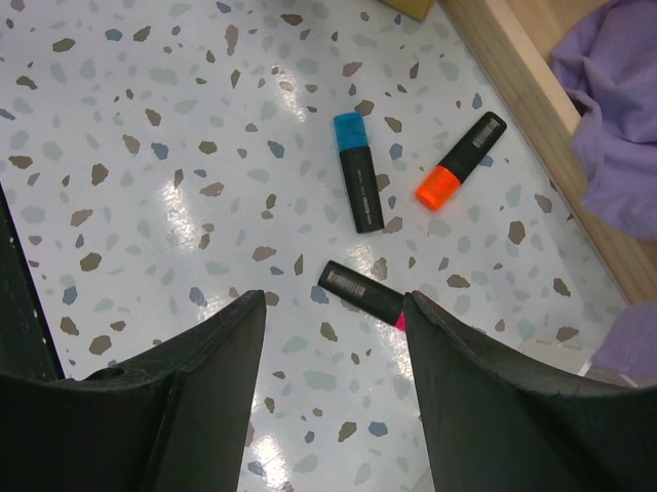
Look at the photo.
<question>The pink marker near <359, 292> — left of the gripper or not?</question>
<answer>No.</answer>
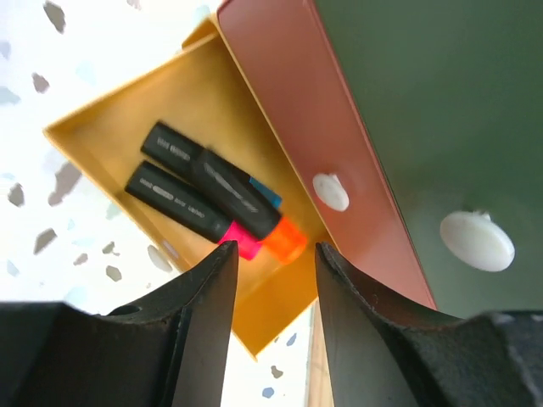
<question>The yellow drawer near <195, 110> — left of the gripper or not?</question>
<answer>Yes.</answer>
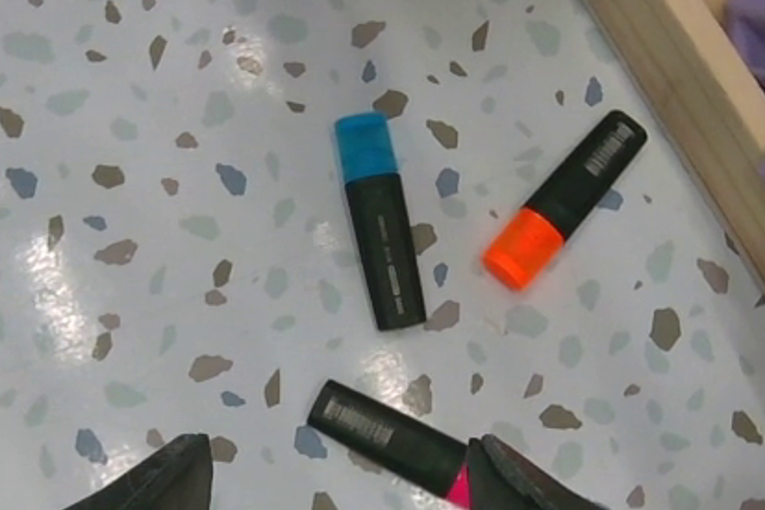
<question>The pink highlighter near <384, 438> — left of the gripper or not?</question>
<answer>No.</answer>
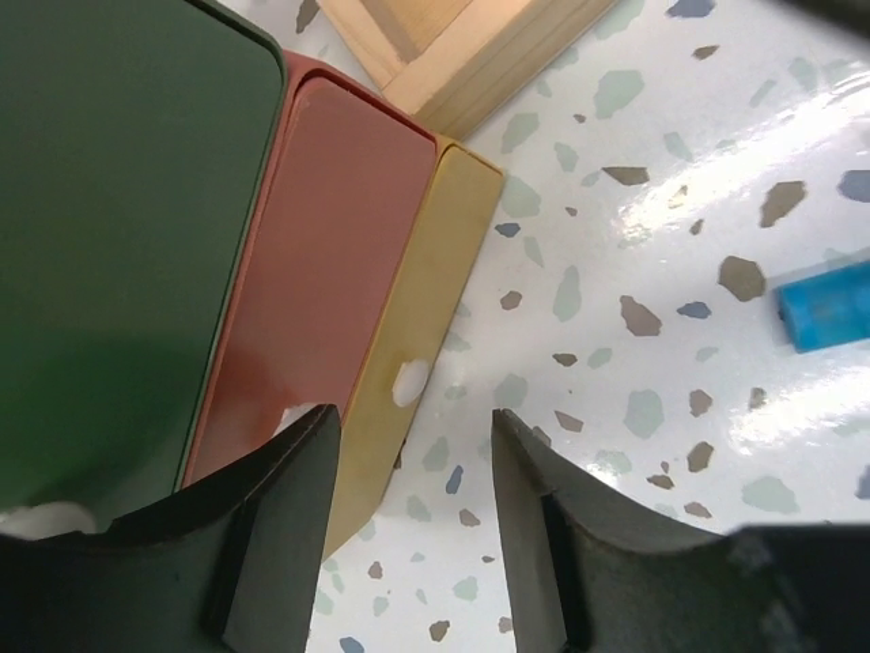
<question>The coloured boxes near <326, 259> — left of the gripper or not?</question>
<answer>Yes.</answer>
